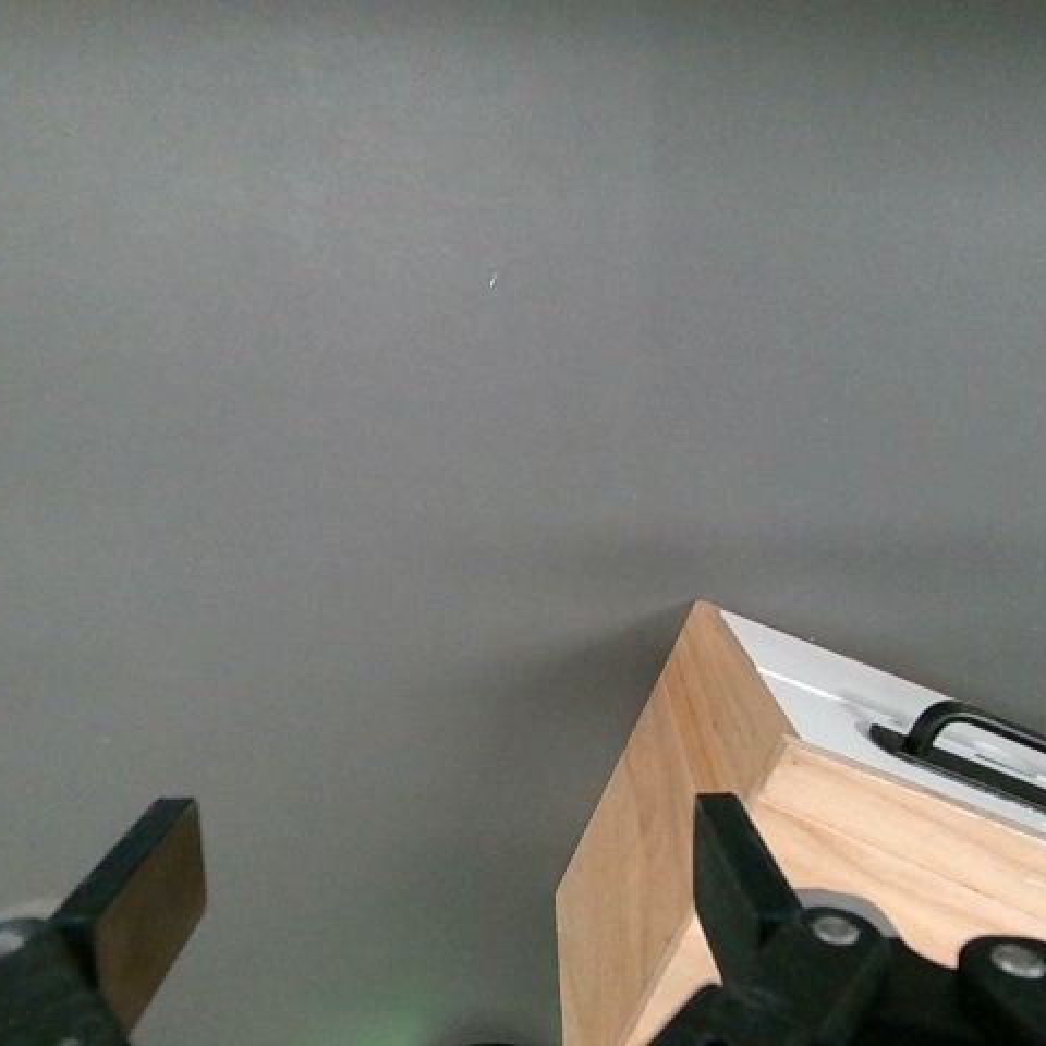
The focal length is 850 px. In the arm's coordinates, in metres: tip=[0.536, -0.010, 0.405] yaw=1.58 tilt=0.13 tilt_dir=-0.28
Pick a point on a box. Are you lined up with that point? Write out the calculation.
Box: pixel (674, 870)
Spot straight below the gripper: (510, 497)
Offset right in the image ≈ 0.088 m
Offset up in the image ≈ -0.171 m
Image right, in the arm's axes = (cos(yaw), sin(yaw)) = (cos(1.58), sin(1.58)) = (-0.009, 1.000)
Image up, in the arm's axes = (-sin(yaw), cos(yaw)) = (-1.000, -0.009)
Move = offset right × image right + offset up × image up = 0.088 × (-0.009, 1.000) + (-0.171) × (-1.000, -0.009) = (0.170, 0.090) m
Target = tip + move = (0.536, -0.010) + (0.170, 0.090) = (0.706, 0.080) m
Distance to move = √(0.170² + 0.090²) = 0.192 m
Lined up (within 0.02 m)? 0.192 ≥ 0.02, so no
